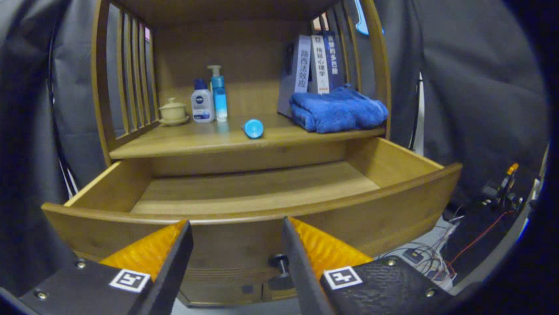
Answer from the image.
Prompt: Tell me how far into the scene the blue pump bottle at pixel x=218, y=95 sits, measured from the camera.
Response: From the viewpoint of this photo, the blue pump bottle at pixel x=218, y=95 is 57.9 cm away.

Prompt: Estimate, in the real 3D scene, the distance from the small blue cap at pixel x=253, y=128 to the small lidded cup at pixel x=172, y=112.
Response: Measured in 3D, the distance from the small blue cap at pixel x=253, y=128 to the small lidded cup at pixel x=172, y=112 is 31.8 cm.

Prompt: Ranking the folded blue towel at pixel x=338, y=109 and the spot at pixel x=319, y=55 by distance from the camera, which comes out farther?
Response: Measured from the camera, the farther of the folded blue towel at pixel x=338, y=109 and the spot at pixel x=319, y=55 is the spot at pixel x=319, y=55.

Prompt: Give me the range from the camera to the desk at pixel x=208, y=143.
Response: Looking through the camera, the desk at pixel x=208, y=143 is about 35.0 cm away.

